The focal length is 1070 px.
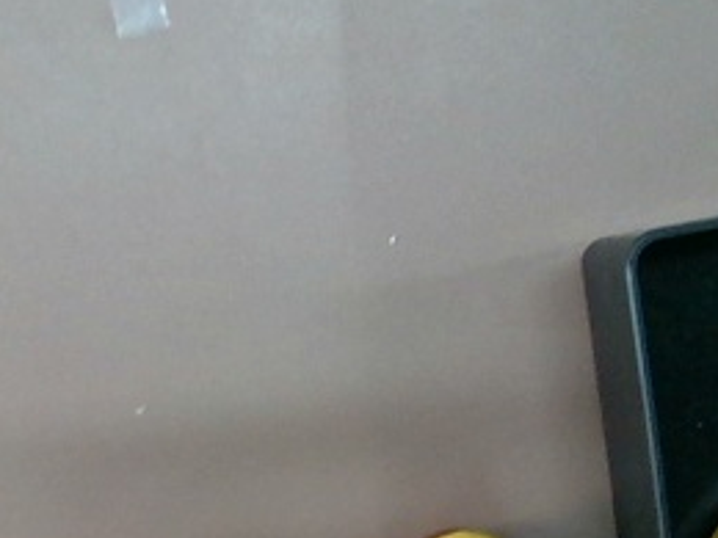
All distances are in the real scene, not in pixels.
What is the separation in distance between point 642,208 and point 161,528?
0.908 ft

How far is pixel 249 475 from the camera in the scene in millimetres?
515

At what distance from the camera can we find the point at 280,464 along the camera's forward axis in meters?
0.515

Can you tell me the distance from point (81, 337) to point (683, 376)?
0.290 m

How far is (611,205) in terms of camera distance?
0.519 meters

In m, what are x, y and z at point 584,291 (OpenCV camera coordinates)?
(0.106, 0.012, 0.521)

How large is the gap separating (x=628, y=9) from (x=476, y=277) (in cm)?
13.8

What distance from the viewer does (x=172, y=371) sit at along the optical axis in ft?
1.666

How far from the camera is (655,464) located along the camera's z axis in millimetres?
436

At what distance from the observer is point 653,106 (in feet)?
1.694

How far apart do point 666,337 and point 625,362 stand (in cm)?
7.8

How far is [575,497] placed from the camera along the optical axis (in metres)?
0.529

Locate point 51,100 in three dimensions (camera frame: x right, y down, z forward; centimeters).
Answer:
(-14.3, -7.7, 49.5)

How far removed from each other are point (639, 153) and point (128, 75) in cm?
23.9

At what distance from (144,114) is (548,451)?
251mm

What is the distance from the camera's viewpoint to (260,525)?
1.696 feet

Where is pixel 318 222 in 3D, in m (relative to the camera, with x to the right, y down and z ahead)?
(-0.020, -0.021, 0.508)

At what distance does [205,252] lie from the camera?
1.658 ft
